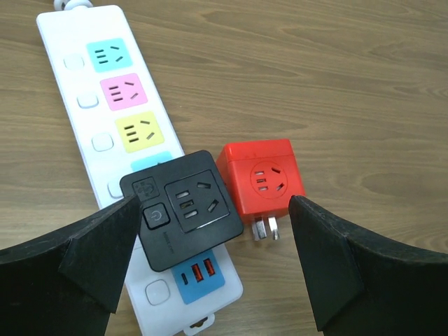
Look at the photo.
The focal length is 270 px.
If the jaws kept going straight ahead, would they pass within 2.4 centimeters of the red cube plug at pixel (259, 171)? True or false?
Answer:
false
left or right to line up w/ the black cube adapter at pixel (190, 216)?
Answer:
Left, I think.
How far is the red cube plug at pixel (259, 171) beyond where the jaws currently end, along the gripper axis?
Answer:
5.3 centimeters from the fingertips.
